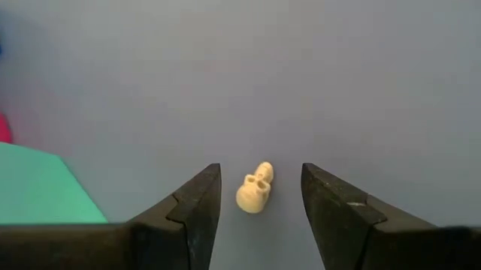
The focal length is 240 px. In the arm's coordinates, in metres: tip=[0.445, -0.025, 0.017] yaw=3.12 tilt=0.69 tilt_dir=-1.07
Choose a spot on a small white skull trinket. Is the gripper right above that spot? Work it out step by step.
Small white skull trinket: at (255, 190)
Going straight down, the gripper lands at: (270, 178)
Error right in the picture ~ -0.006 m
Error up in the picture ~ -0.005 m
Picture right, in the arm's axes = (cos(yaw), sin(yaw)) = (cos(3.12), sin(3.12)) = (-1.000, 0.022)
Picture up, in the arm's axes = (-sin(yaw), cos(yaw)) = (-0.022, -1.000)
Move = error right * picture right + error up * picture up = -0.006 * (-1.000, 0.022) + (-0.005) * (-0.022, -1.000) = (0.006, 0.005) m
Goal = tip + move = (0.445, -0.025) + (0.006, 0.005) = (0.451, -0.020) m
Length of the move = sqrt(0.006**2 + 0.005**2) = 0.008 m
Lined up (within 0.02 m)? 0.008 < 0.02, so yes
